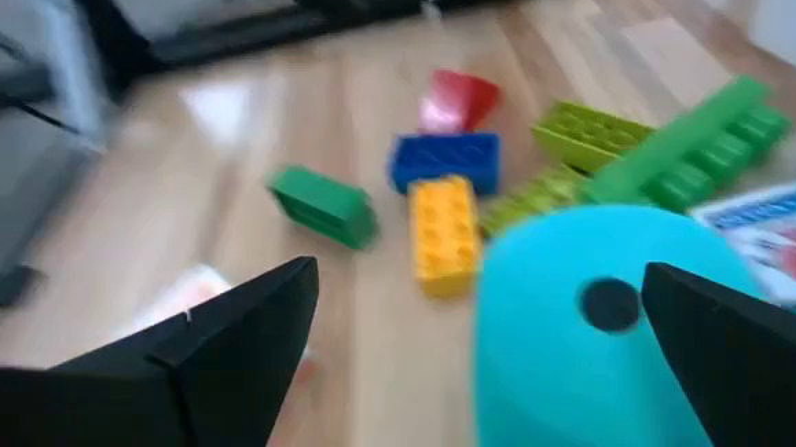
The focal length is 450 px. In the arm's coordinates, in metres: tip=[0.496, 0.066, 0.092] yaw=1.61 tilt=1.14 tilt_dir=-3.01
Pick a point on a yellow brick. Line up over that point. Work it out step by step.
Yellow brick: at (447, 246)
Spot straight below the gripper: (493, 322)
Error right in the image ≈ -0.023 m
Error up in the image ≈ 0.076 m
Image right, in the arm's axes = (cos(yaw), sin(yaw)) = (cos(1.61), sin(1.61)) = (-0.039, 0.999)
Image up, in the arm's axes = (-sin(yaw), cos(yaw)) = (-0.999, -0.039)
Move = error right × image right + error up × image up = -0.023 × (-0.039, 0.999) + 0.076 × (-0.999, -0.039) = (-0.075, -0.026) m
New position = tip + move = (0.496, 0.066) + (-0.075, -0.026) = (0.421, 0.040) m
Length of the move = √((-0.075)² + (-0.026)²) = 0.079 m
Already lined up (within 0.02 m)? 0.079 ≥ 0.02, so no
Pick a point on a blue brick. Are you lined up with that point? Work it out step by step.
Blue brick: at (432, 157)
Spot straight below the gripper: (493, 322)
Error right in the image ≈ -0.031 m
Error up in the image ≈ 0.142 m
Image right, in the arm's axes = (cos(yaw), sin(yaw)) = (cos(1.61), sin(1.61)) = (-0.039, 0.999)
Image up, in the arm's axes = (-sin(yaw), cos(yaw)) = (-0.999, -0.039)
Move = error right × image right + error up × image up = -0.031 × (-0.039, 0.999) + 0.142 × (-0.999, -0.039) = (-0.141, -0.037) m
New position = tip + move = (0.496, 0.066) + (-0.141, -0.037) = (0.355, 0.029) m
Length of the move = √((-0.141)² + (-0.037)²) = 0.146 m
Lined up (within 0.02 m)? 0.146 ≥ 0.02, so no
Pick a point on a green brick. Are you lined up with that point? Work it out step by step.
Green brick: at (325, 205)
Spot straight below the gripper: (493, 322)
Error right in the image ≈ -0.088 m
Error up in the image ≈ 0.104 m
Image right, in the arm's axes = (cos(yaw), sin(yaw)) = (cos(1.61), sin(1.61)) = (-0.039, 0.999)
Image up, in the arm's axes = (-sin(yaw), cos(yaw)) = (-0.999, -0.039)
Move = error right × image right + error up × image up = -0.088 × (-0.039, 0.999) + 0.104 × (-0.999, -0.039) = (-0.100, -0.092) m
New position = tip + move = (0.496, 0.066) + (-0.100, -0.092) = (0.396, -0.026) m
Length of the move = √((-0.100)² + (-0.092)²) = 0.136 m
Lined up (within 0.02 m)? 0.136 ≥ 0.02, so no
